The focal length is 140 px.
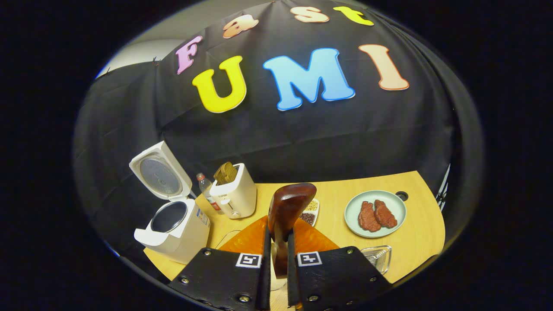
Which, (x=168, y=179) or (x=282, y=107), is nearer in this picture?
(x=168, y=179)

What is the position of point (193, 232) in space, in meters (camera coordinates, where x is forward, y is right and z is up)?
(0.298, -0.252, -0.250)

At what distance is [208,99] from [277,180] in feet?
1.994

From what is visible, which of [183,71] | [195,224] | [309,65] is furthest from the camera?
[183,71]

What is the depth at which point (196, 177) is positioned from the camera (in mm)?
849

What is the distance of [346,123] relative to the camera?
51.2 centimetres

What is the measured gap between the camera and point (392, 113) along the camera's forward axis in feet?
1.342

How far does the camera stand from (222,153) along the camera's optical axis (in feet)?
2.369

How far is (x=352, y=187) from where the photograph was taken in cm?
45.2

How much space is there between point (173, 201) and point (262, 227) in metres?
0.512

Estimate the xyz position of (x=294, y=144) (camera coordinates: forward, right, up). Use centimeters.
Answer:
(61.7, 7.2, 7.1)

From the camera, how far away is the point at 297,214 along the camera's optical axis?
90mm

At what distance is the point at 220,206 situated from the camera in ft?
1.408

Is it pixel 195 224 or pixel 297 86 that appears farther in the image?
pixel 297 86

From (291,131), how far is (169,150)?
1.589ft

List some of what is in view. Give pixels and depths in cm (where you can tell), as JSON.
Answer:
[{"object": "glossy dark-brown wooden spoon", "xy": [287, 212], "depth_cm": 8.8}, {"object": "round pale-green plate", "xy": [375, 214], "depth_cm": 28.7}, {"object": "squat cream toaster", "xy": [233, 194], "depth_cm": 40.8}, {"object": "rice cooker", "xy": [175, 230], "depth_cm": 24.3}, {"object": "pale wood-grain table", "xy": [414, 241]}, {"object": "clear bottle", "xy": [203, 185]}]

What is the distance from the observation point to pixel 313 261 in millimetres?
56

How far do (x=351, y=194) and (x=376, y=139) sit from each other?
0.296 meters
